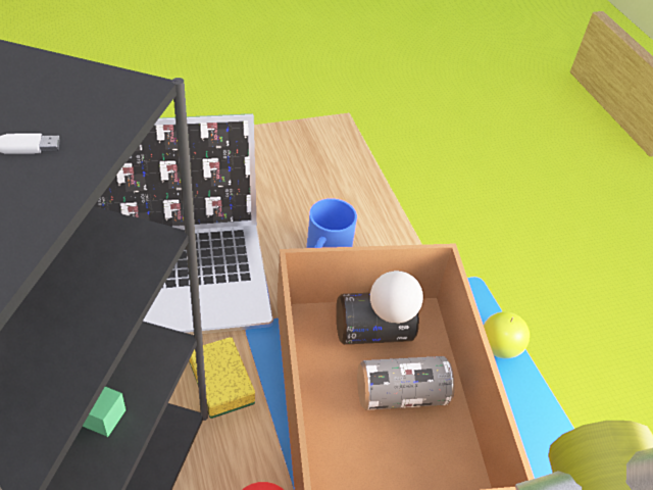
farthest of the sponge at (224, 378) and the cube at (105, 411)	sponge
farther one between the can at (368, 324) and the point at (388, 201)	point at (388, 201)
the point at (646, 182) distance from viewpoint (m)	2.60
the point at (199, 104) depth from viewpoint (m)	2.70
